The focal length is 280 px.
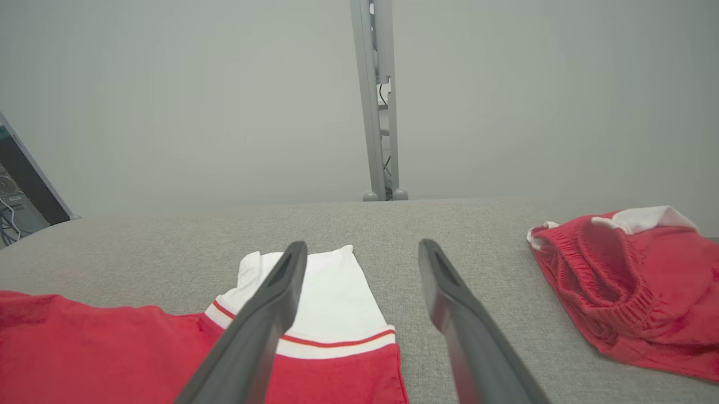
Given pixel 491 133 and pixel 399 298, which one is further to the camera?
pixel 491 133

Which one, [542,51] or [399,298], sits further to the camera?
[542,51]

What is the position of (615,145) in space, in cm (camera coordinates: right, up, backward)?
(53.8, 16.7, -56.4)

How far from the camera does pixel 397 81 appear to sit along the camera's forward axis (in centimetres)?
56.5

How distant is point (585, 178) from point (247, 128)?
0.780 meters

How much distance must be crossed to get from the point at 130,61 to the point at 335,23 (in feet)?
1.524

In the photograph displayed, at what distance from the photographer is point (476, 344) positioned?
66 millimetres

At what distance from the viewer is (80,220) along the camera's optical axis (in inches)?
19.90

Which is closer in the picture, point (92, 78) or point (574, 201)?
point (574, 201)

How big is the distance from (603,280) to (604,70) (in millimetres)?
533

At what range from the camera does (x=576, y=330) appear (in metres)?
0.193

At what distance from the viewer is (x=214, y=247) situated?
0.331 meters

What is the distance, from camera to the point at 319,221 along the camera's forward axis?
1.191ft

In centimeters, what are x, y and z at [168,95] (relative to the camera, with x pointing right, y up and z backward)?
(-43.6, 29.4, -61.9)

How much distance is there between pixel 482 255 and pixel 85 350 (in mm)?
353

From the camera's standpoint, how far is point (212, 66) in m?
0.579

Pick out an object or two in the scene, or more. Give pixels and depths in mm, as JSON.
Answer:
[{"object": "white sleeve", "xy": [331, 291], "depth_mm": 240}]

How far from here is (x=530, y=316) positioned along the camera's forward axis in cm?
20.6
